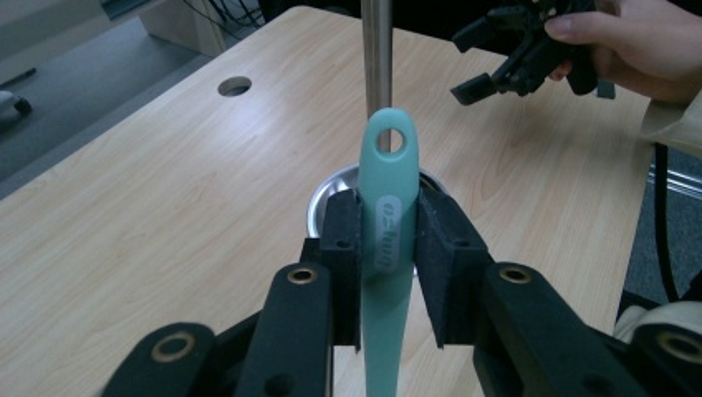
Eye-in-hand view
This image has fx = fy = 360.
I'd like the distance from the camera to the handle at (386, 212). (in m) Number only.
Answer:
0.11
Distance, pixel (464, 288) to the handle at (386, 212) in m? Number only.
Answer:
0.03
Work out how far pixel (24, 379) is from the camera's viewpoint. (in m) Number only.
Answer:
0.29
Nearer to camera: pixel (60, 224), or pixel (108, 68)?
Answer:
pixel (60, 224)
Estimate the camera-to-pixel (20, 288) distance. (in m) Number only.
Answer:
0.34
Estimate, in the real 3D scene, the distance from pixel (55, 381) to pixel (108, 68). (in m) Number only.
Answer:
1.83
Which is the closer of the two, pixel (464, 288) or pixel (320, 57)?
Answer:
pixel (464, 288)
